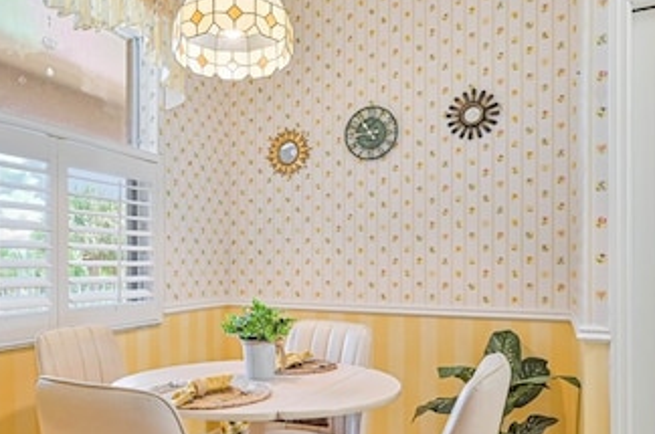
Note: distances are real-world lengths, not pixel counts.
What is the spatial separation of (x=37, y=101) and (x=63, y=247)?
690mm

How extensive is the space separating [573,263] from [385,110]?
4.41 feet

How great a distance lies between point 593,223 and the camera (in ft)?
7.17

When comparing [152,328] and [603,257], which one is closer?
[603,257]

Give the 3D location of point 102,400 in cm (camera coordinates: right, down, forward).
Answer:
(-47, 38, 97)

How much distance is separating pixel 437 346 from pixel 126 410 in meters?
2.34

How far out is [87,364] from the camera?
1.98 meters

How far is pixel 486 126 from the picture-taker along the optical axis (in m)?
3.07

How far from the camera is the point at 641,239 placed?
214 cm

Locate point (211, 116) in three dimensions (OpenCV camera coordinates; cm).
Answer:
(-81, -66, 348)

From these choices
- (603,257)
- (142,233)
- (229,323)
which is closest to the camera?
(229,323)

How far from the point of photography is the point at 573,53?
9.65ft

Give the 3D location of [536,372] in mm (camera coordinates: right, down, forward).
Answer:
(972, 761, 2579)

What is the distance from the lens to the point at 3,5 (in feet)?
7.36

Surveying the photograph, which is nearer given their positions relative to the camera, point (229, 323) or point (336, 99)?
point (229, 323)

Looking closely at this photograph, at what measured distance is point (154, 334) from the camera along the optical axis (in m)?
2.81

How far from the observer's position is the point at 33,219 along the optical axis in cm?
209

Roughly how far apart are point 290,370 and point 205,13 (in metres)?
1.29

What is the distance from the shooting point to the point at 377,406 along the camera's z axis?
152 centimetres

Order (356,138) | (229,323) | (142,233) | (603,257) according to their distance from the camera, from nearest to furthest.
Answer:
(229,323), (603,257), (142,233), (356,138)

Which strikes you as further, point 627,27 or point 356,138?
point 356,138

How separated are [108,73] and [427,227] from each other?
2.00 meters

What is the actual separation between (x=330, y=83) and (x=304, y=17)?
20.0 inches
